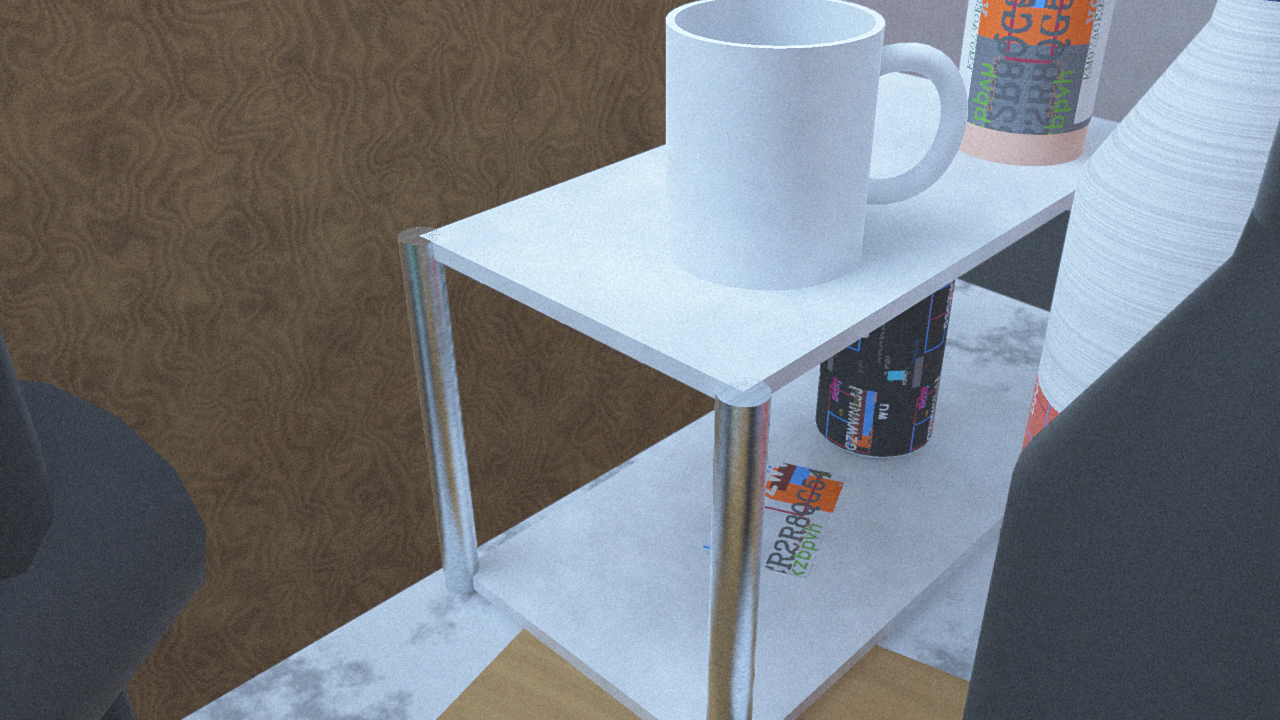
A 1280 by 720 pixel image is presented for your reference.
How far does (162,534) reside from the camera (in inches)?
10.46

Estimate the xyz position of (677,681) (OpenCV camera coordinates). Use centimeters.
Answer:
(1.6, 13.9, 47.2)

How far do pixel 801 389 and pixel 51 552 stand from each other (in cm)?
49.0

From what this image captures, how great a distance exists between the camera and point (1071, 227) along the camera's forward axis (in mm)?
367

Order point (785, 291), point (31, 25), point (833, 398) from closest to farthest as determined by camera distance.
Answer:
point (785, 291), point (31, 25), point (833, 398)

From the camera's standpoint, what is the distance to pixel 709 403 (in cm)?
101.8

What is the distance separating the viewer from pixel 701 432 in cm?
63.3

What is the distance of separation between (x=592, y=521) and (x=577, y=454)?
34.5cm

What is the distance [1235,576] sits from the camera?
6.99 inches

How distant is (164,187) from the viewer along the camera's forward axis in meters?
0.582

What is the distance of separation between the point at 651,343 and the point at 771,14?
0.477ft

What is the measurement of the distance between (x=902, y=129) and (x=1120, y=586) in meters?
0.393

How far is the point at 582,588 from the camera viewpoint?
0.522 meters

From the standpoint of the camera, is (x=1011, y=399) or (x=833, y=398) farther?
(x=1011, y=399)

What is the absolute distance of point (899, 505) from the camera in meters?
0.573

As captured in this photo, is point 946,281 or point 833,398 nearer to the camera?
point 946,281

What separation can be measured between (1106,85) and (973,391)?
2636mm

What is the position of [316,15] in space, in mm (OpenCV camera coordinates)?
(-180, -191, 607)

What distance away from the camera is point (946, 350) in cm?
72.7

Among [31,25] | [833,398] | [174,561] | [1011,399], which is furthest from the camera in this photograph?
[1011,399]

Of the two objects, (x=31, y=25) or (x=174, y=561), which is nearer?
(x=174, y=561)

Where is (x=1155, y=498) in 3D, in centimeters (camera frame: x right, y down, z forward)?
(8.8, 2.4, 18.7)

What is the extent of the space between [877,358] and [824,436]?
68mm
